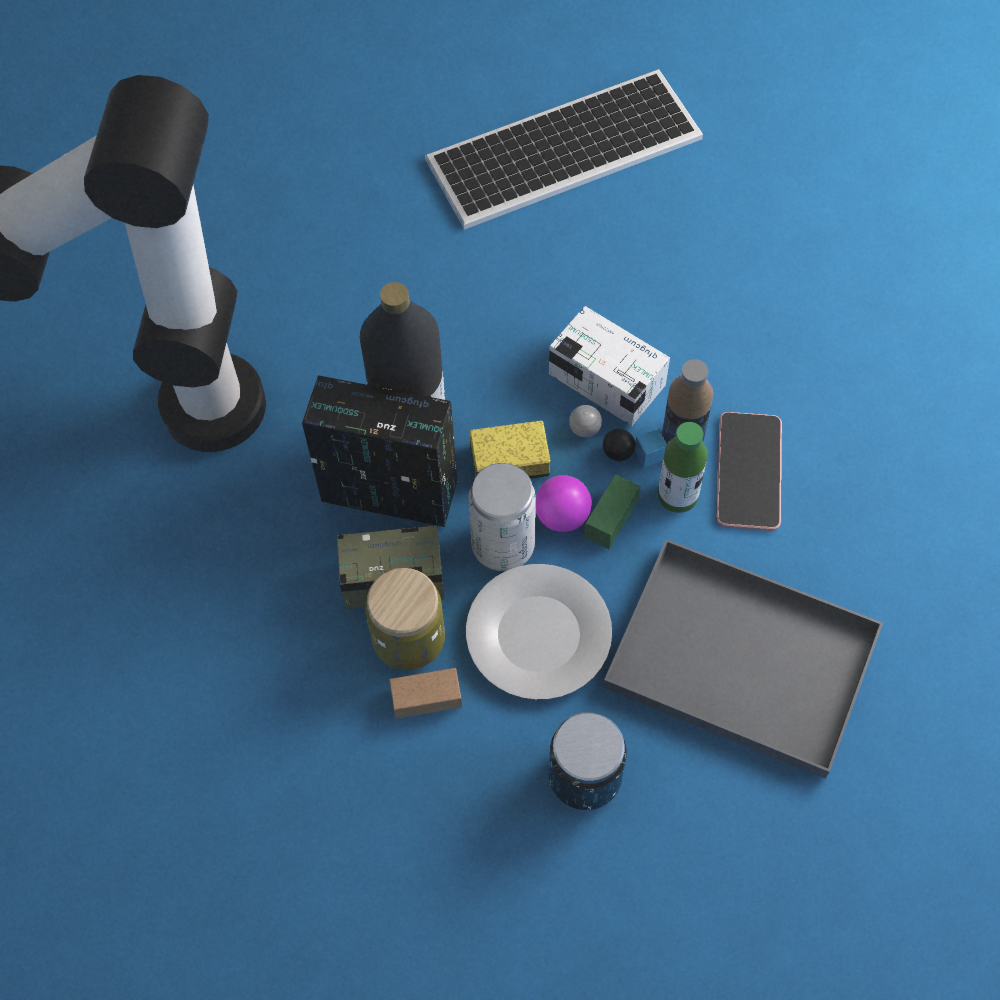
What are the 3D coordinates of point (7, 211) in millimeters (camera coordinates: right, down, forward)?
(-507, -297, 1589)

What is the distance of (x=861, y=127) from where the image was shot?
212.7 centimetres

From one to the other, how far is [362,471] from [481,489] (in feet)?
0.49

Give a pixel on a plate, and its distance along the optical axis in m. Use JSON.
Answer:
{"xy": [539, 631], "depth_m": 1.784}

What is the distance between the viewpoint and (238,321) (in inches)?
78.44

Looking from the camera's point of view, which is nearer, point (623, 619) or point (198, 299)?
point (198, 299)

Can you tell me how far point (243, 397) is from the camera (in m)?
1.90

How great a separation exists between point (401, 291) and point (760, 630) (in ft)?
1.87

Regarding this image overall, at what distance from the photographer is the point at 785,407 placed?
192.3 centimetres

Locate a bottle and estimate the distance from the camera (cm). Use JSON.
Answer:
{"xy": [683, 469], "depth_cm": 176.4}

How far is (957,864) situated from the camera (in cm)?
165.8

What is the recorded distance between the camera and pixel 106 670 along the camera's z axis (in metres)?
1.77

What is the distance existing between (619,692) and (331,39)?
1.06m

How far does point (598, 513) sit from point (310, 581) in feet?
1.14

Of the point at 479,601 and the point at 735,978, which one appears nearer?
the point at 735,978

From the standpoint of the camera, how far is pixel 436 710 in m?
1.74

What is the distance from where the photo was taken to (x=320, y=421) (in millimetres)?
1701

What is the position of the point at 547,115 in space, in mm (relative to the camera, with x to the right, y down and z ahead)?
(65, -529, 2126)

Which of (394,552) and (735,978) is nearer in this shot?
(735,978)
